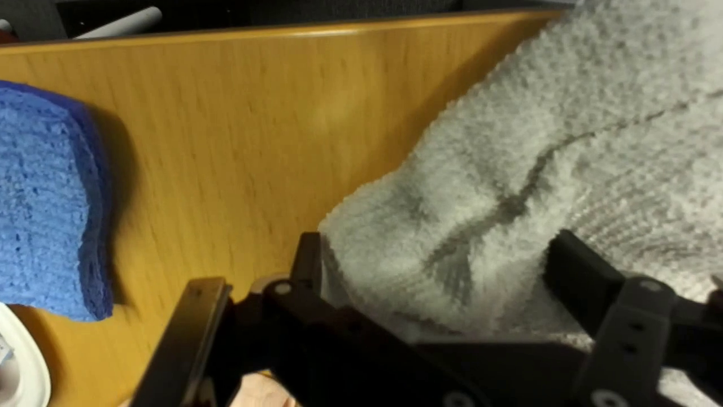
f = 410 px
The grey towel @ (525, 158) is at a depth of 13.6 cm.
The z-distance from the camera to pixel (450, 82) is 15.2 cm.
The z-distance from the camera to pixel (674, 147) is 12.4 cm.
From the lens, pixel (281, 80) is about 16.0 cm away.
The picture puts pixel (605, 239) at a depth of 14.2 cm.
